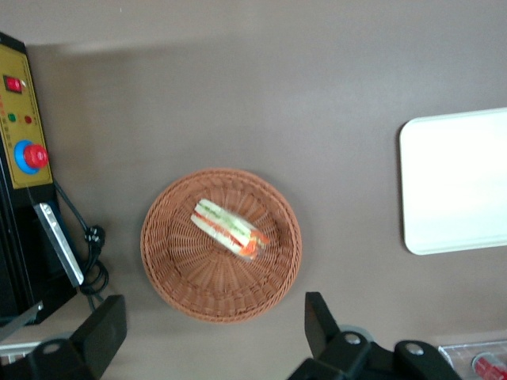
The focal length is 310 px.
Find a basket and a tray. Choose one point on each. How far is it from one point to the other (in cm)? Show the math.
Basket: at (182, 277), depth ≈ 60.9 cm
Tray: at (455, 182), depth ≈ 59.9 cm
Gap in the image plane ≈ 57.0 cm
Depth gap = 60.9 - 59.9 = 1.0 cm
Straight-line distance = √(gap in the image plane² + depth gap²) = √(57.0² + 1.0²) = 57.0 cm
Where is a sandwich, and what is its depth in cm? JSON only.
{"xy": [230, 228], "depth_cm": 50.2}
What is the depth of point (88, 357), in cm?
11.0
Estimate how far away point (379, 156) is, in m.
0.59
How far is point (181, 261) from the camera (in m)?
0.61
